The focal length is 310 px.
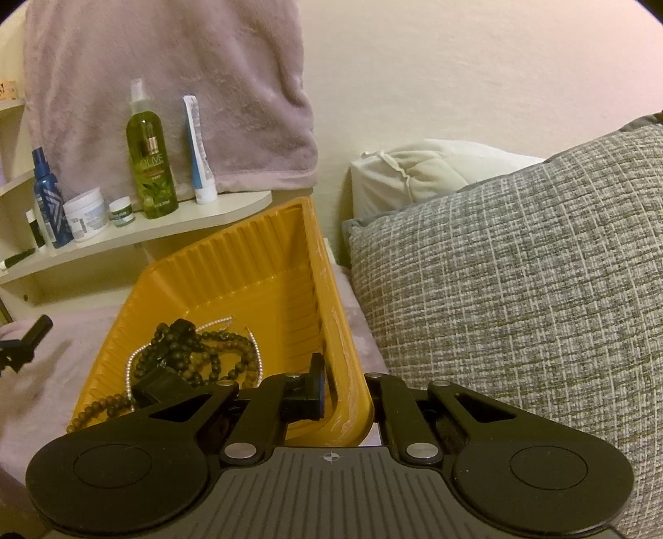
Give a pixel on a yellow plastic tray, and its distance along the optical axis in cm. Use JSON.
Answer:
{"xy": [332, 315], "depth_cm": 13.4}

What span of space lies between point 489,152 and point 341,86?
0.704 feet

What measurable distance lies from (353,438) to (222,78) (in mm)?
382

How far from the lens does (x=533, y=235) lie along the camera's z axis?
7.29 inches

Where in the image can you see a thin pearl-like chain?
[128, 373]

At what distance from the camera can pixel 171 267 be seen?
0.290 metres

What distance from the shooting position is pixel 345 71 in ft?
1.139

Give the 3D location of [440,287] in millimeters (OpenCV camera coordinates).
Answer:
(81, -3, 230)

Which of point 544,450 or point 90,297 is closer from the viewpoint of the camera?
point 544,450

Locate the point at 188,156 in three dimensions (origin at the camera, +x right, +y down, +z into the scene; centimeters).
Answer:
(-18.5, -17.1, 33.4)

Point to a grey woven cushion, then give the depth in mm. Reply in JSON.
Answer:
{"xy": [518, 270], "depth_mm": 186}

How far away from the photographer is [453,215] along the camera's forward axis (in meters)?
0.244

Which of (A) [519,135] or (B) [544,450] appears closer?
(B) [544,450]

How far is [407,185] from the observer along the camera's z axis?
336mm

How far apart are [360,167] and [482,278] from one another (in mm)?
249

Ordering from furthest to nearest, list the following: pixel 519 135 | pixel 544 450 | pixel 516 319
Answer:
pixel 519 135
pixel 516 319
pixel 544 450

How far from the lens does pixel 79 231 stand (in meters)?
0.300

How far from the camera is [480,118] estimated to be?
1.326ft

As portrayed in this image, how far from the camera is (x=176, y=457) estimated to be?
1.98 inches

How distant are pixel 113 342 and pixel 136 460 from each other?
0.679 ft
